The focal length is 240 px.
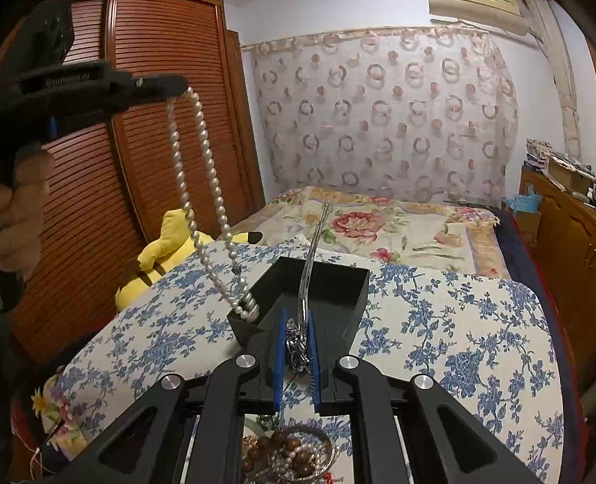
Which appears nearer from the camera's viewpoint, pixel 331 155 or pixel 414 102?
pixel 414 102

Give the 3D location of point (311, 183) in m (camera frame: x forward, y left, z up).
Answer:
(2.279, -0.133, 0.562)

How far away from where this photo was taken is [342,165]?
2.07m

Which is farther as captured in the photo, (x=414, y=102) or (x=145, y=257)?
(x=414, y=102)

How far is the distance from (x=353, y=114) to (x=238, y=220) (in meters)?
1.31

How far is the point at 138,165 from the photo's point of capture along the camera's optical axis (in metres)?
0.75

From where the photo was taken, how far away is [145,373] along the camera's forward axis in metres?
0.24

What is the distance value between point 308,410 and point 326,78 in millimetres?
2197

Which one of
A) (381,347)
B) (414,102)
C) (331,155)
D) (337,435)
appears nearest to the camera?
(337,435)

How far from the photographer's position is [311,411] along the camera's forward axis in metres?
0.19

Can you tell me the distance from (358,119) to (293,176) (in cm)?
84.3

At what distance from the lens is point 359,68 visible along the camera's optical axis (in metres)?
1.57

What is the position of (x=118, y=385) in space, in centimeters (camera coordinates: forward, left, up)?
(21.6, 24.5, -19.0)

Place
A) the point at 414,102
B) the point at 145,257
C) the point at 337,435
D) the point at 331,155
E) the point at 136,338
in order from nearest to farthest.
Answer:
the point at 337,435
the point at 136,338
the point at 145,257
the point at 414,102
the point at 331,155

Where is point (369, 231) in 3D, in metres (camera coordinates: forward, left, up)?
(1.077, -0.326, 0.049)

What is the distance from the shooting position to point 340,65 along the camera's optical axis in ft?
5.29

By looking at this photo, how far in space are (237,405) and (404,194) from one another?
2.17 meters

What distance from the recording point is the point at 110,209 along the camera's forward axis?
696mm

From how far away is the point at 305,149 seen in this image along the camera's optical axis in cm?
213.1

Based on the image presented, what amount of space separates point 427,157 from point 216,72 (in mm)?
1667

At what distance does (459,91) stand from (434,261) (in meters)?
1.55

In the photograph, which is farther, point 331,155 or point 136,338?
point 331,155

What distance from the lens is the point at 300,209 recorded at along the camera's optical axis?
131.8 cm
